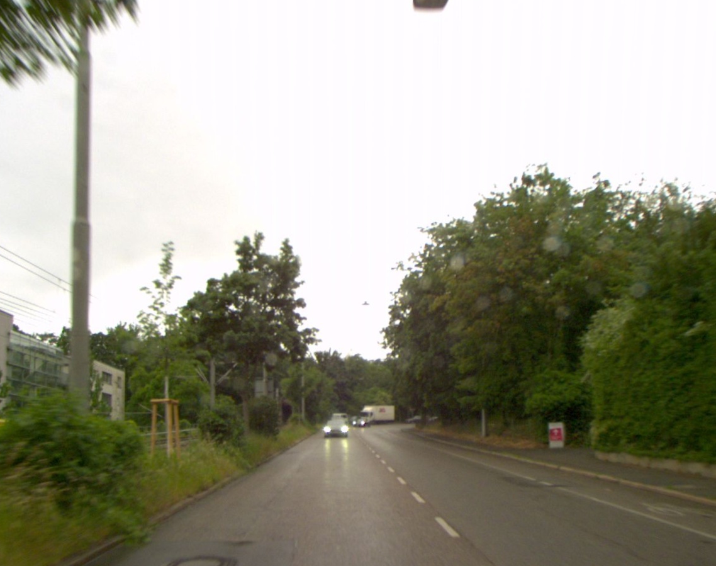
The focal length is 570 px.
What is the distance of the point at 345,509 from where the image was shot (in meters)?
9.75

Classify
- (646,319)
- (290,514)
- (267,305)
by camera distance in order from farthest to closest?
(267,305), (646,319), (290,514)

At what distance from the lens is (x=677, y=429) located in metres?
13.9

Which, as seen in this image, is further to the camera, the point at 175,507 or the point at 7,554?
the point at 175,507

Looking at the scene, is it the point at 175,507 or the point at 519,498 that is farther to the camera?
the point at 519,498

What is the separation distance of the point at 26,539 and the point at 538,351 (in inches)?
995

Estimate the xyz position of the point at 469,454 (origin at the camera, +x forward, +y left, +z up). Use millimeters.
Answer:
(23370, -4618, -7163)

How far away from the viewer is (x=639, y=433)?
15586mm

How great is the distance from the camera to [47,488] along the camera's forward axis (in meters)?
6.15

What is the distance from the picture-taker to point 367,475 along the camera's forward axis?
1552cm

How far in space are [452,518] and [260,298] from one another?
15.0m

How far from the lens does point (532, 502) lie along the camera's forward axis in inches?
414

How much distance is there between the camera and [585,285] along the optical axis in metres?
27.5

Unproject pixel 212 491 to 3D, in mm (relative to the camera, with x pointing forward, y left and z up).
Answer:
(11861, 3273, -4526)

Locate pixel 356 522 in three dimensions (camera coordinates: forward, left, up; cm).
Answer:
(858, 5, -378)

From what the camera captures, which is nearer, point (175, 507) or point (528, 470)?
point (175, 507)

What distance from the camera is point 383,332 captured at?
1998 inches

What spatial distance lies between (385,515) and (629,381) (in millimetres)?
10549

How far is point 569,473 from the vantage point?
50.8 feet

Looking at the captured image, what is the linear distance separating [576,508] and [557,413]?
15347 millimetres

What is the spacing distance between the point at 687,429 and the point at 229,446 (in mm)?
12531

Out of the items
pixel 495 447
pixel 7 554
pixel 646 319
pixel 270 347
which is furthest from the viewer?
pixel 495 447

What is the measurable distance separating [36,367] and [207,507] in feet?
169
